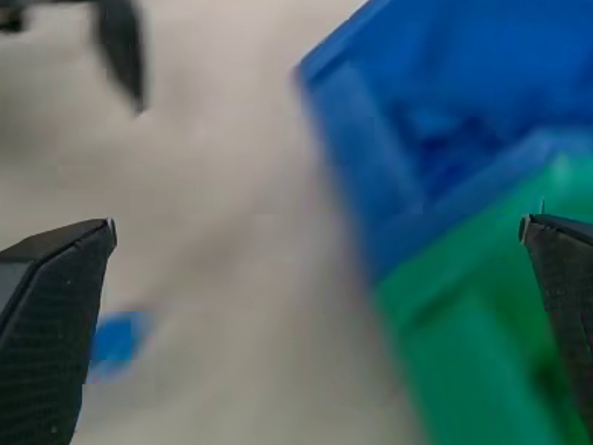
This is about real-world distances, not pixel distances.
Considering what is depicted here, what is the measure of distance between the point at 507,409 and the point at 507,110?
0.180 meters

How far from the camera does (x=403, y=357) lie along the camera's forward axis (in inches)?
6.71

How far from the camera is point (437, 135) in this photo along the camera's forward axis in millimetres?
255

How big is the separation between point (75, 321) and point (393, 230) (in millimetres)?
115

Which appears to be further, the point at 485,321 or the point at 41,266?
the point at 485,321

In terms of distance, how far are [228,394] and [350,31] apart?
149mm

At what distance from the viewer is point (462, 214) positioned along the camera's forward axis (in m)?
0.164

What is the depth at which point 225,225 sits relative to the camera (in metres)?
0.242

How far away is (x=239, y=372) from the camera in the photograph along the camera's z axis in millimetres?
195

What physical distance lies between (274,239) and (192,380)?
69 mm

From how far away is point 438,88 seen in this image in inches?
10.49

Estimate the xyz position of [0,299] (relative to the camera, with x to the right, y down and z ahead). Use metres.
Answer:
(-0.033, 0.009, 0.068)

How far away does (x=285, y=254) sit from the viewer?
235mm

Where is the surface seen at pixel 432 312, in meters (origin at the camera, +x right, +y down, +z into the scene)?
(0.037, 0.024, 0.165)

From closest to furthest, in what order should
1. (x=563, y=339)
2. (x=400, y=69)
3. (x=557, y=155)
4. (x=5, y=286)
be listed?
(x=5, y=286)
(x=563, y=339)
(x=557, y=155)
(x=400, y=69)

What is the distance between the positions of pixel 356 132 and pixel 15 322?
0.167m

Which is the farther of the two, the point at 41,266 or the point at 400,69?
the point at 400,69

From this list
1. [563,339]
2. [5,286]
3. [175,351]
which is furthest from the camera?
[175,351]

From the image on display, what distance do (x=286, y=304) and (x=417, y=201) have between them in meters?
0.066

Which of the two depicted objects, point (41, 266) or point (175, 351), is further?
point (175, 351)

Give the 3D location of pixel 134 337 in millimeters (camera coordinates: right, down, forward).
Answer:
(-47, 33, 177)

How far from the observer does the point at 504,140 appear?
0.276 meters

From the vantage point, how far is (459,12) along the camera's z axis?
246mm
